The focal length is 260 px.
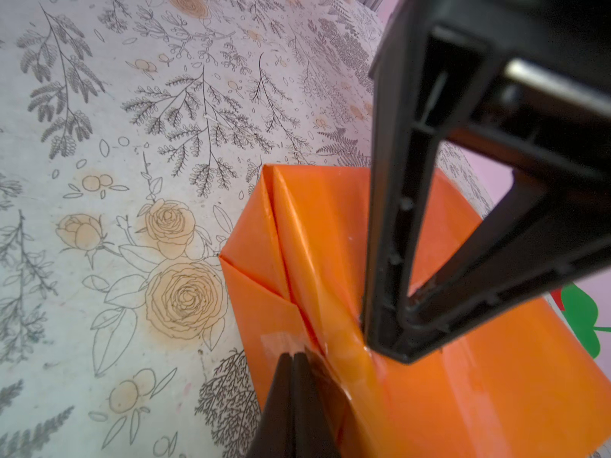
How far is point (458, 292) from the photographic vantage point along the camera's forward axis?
7.2cm

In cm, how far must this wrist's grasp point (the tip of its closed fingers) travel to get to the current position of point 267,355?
2.6

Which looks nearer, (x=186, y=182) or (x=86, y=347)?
(x=86, y=347)

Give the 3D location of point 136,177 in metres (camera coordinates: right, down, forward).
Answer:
(-0.097, -0.028, 0.142)

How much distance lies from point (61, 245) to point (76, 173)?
38mm

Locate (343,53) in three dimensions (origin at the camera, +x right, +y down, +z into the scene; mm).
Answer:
(57, -252, 389)

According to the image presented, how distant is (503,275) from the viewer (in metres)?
0.065

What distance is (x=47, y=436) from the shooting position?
0.291ft

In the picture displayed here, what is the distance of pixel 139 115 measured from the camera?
0.522ft

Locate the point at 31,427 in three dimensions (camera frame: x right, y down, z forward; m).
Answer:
(-0.097, 0.066, 0.087)

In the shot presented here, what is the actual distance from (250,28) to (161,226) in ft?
0.813

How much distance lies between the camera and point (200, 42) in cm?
22.1

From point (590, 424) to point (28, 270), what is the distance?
0.775 feet

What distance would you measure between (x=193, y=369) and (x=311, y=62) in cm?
33.1

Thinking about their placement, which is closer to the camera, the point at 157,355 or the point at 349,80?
the point at 157,355

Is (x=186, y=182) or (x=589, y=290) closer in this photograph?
(x=186, y=182)

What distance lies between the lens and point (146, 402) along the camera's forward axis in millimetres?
107

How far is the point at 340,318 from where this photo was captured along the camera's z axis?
0.084 meters

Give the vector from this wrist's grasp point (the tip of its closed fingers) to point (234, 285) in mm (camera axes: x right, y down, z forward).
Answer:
(-32, -21, 39)

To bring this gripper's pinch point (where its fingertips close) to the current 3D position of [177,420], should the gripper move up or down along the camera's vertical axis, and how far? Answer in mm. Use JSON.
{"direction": "down", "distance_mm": 29}

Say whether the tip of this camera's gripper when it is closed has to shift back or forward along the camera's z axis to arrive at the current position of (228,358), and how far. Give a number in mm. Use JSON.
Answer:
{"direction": "forward", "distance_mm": 36}

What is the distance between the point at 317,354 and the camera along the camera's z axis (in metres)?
0.087

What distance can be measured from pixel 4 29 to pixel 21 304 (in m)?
0.151

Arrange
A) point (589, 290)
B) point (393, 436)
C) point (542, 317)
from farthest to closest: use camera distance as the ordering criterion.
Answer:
point (589, 290) > point (542, 317) > point (393, 436)

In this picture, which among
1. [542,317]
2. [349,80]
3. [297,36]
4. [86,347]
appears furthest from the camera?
[349,80]

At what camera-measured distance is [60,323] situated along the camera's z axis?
10.2 cm

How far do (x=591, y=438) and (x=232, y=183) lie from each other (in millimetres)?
206
